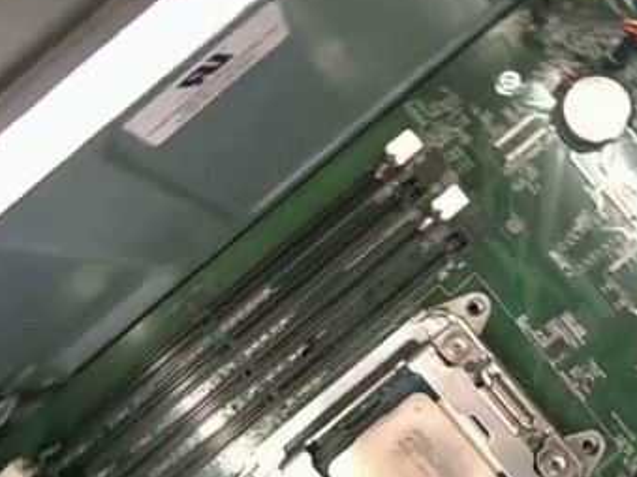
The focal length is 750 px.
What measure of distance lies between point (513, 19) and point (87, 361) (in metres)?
0.17

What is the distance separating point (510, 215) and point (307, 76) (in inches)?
3.77

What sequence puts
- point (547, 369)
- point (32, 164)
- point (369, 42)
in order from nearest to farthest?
point (32, 164) < point (369, 42) < point (547, 369)

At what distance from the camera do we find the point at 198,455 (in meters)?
0.23

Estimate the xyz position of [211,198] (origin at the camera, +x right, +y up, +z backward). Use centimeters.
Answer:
(-2.5, 0.9, -18.3)

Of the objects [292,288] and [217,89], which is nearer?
[217,89]

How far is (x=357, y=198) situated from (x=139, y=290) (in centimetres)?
6.9

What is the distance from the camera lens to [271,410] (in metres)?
0.23

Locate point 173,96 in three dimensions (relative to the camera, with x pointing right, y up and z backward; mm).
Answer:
(-22, 22, -120)

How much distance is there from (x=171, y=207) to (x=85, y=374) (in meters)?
0.09

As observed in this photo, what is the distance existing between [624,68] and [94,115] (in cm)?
19.1

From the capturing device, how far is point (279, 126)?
174mm

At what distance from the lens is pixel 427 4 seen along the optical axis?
0.17 m

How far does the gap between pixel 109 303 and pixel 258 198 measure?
0.165ft

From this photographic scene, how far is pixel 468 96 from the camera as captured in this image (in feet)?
0.76

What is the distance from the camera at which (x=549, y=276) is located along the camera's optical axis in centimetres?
22.5

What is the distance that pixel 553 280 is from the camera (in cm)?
22.5

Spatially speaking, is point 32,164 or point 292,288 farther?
point 292,288

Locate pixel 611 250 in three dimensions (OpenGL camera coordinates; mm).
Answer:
(90, -4, -224)

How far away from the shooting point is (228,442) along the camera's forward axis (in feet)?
0.74

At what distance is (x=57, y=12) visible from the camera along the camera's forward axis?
8.4 centimetres

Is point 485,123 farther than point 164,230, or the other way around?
point 485,123

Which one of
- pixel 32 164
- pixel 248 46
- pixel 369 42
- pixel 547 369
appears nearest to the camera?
pixel 32 164
